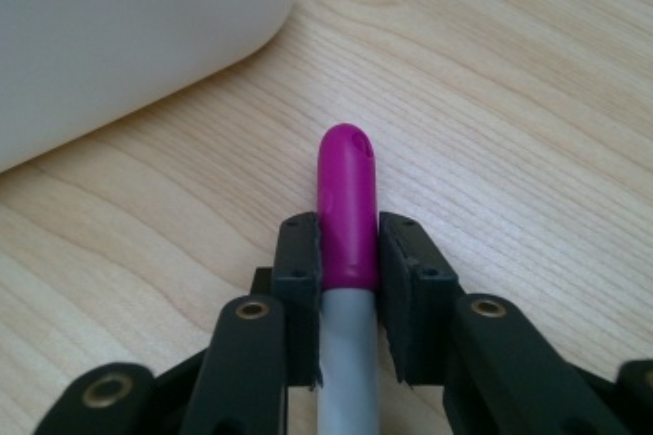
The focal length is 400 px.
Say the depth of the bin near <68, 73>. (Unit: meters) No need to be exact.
0.09 m
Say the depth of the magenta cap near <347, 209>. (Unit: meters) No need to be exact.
0.09 m
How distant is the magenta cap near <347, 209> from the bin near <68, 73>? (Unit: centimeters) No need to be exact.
7 cm
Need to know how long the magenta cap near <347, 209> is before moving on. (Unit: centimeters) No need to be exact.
4 cm
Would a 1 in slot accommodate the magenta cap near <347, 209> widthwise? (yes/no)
Yes
